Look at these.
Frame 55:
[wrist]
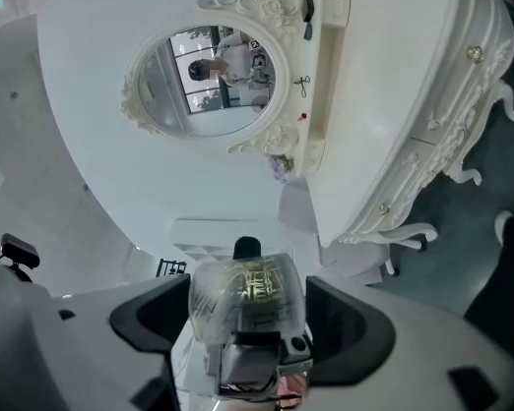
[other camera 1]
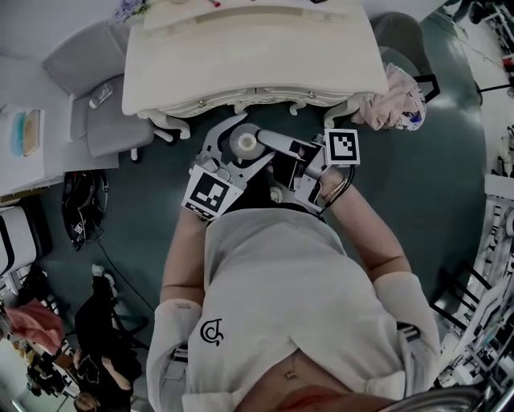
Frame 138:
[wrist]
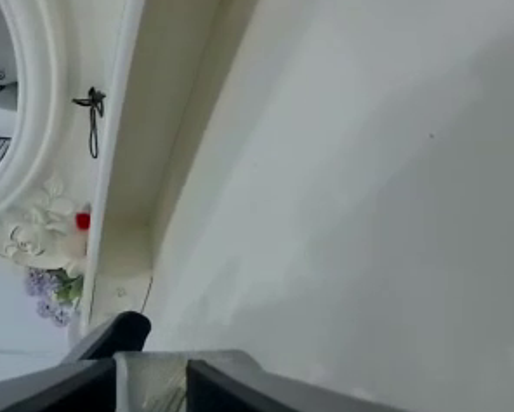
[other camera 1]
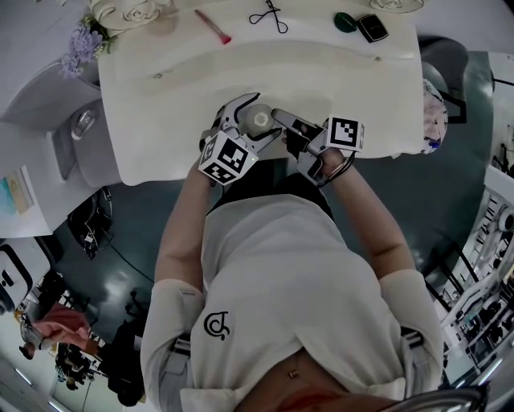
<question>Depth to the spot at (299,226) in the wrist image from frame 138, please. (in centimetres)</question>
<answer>13.4 cm</answer>
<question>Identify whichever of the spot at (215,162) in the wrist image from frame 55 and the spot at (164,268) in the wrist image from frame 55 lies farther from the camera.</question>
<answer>the spot at (164,268) in the wrist image from frame 55</answer>
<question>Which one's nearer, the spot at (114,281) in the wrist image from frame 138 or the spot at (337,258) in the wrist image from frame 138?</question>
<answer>the spot at (337,258) in the wrist image from frame 138</answer>
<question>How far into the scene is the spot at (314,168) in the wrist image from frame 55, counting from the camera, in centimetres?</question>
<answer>60.7 cm</answer>
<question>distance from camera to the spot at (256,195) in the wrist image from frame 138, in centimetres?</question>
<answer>16.5 cm</answer>
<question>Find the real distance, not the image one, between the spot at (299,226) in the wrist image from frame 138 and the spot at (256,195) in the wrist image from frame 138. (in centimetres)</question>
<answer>4.0 cm</answer>
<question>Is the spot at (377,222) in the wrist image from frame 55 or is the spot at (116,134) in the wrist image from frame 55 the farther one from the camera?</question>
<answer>the spot at (116,134) in the wrist image from frame 55</answer>
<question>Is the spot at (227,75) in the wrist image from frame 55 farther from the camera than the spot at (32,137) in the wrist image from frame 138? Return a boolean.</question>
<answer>true</answer>
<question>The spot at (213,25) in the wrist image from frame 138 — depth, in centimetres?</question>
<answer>24.2 cm</answer>
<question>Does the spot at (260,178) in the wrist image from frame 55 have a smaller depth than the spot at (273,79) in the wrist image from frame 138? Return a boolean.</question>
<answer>false</answer>
